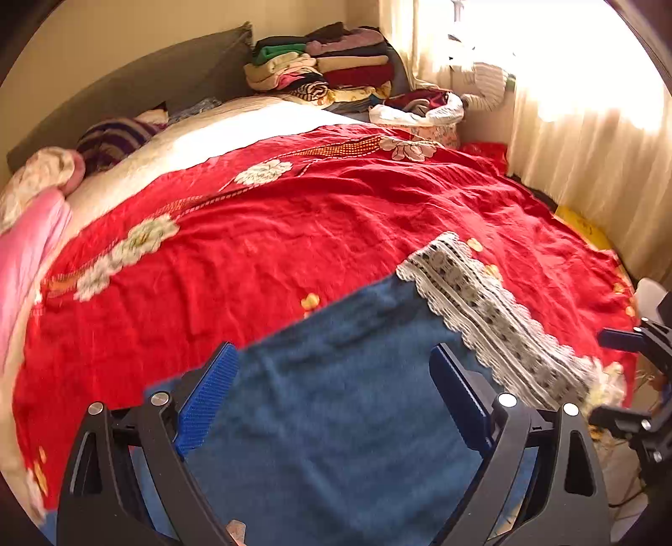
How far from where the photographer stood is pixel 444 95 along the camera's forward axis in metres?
1.11

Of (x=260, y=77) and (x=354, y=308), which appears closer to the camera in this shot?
(x=354, y=308)

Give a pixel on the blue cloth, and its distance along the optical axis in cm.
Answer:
(336, 420), 14.3 cm

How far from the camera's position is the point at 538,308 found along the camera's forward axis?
0.637ft

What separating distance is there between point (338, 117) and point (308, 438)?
2.616ft

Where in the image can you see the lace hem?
(483, 311)

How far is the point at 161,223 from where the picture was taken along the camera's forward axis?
32.7 cm

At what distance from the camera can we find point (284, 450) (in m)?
0.13

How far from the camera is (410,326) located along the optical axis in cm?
18.1

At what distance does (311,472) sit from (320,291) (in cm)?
15.1

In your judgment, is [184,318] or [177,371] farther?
[184,318]

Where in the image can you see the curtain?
(588, 147)

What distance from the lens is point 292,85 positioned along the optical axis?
3.852ft

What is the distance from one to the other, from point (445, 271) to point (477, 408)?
0.472 feet

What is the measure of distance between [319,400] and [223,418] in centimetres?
6.8

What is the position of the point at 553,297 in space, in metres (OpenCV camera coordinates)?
(0.236, 0.022, 0.200)

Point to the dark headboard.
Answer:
(147, 84)

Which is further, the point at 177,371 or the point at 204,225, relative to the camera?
the point at 204,225

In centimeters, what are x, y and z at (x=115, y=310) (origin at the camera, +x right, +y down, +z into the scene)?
(-24.9, 3.8, 21.4)

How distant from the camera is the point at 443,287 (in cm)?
19.2

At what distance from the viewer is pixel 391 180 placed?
32.4 centimetres
